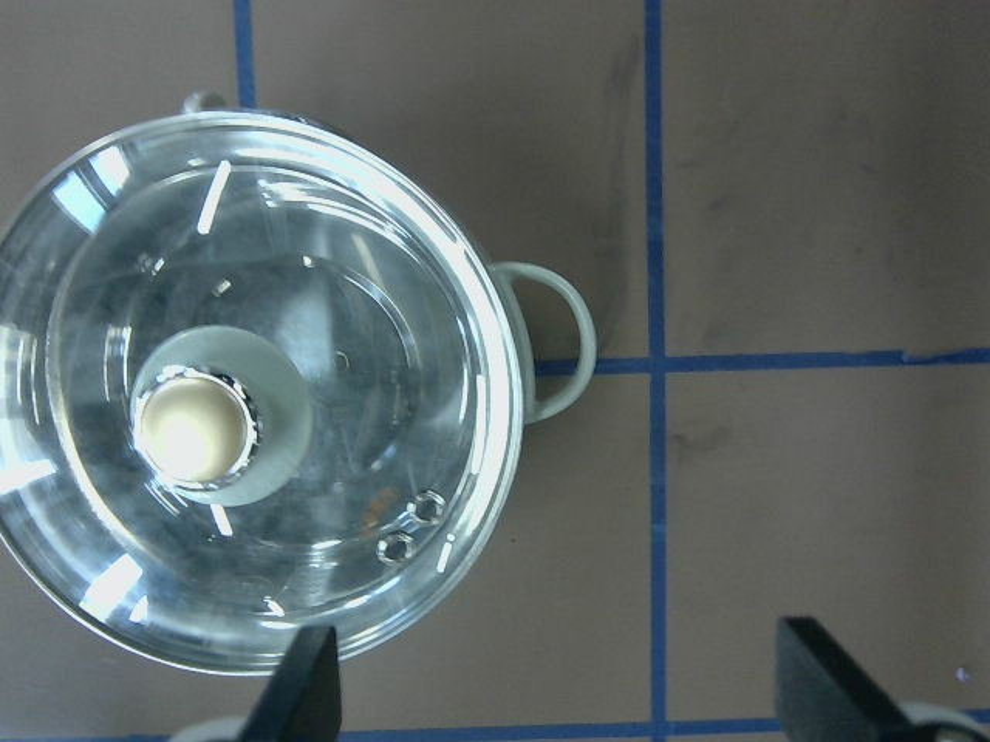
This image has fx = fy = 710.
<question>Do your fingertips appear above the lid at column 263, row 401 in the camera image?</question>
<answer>No.</answer>
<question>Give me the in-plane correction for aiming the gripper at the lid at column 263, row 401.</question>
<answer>0.098 meters left and 0.038 meters up.</answer>
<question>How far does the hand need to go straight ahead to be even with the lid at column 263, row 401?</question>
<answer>0.106 meters.</answer>
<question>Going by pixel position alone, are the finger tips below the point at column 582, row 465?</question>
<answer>Yes.</answer>
